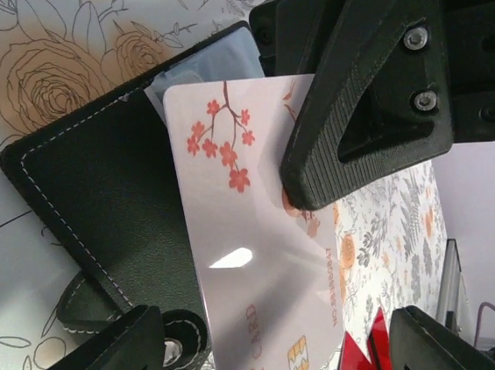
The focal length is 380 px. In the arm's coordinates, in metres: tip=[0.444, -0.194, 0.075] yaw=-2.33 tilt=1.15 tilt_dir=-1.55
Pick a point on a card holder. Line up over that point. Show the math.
Card holder: pixel (88, 169)
Spot straight below the gripper: (278, 327)
Offset right in the image ≈ -0.021 m
Offset up in the image ≈ 0.047 m
Image right, in the arm's axes = (cos(yaw), sin(yaw)) = (cos(-2.33), sin(-2.33)) = (-0.688, -0.725)
Image up, in the arm's axes = (-sin(yaw), cos(yaw)) = (0.725, -0.688)
Move = offset right · image right + offset up · image up = -0.021 · (-0.688, -0.725) + 0.047 · (0.725, -0.688) = (0.049, -0.017) m
New position = tip + move = (0.444, -0.194) + (0.049, -0.017) = (0.493, -0.211) m
Distance to move = √(0.049² + (-0.017)²) = 0.052 m
Lined up before moving (within 0.02 m)? 0.052 ≥ 0.02, so no
